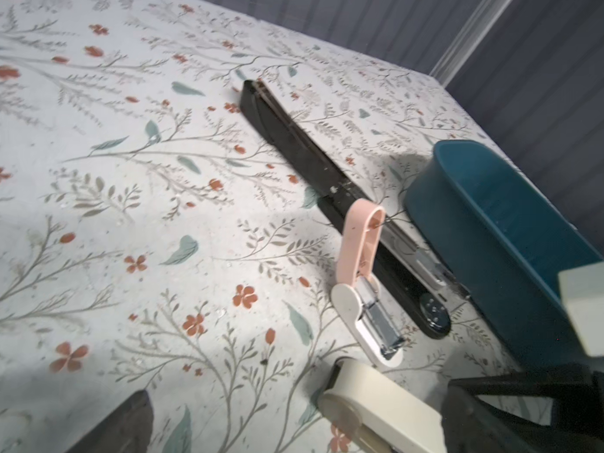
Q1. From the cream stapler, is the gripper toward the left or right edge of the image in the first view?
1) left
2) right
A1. 1

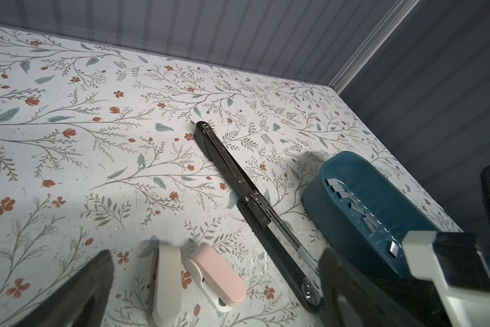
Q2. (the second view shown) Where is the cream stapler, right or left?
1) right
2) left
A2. 2

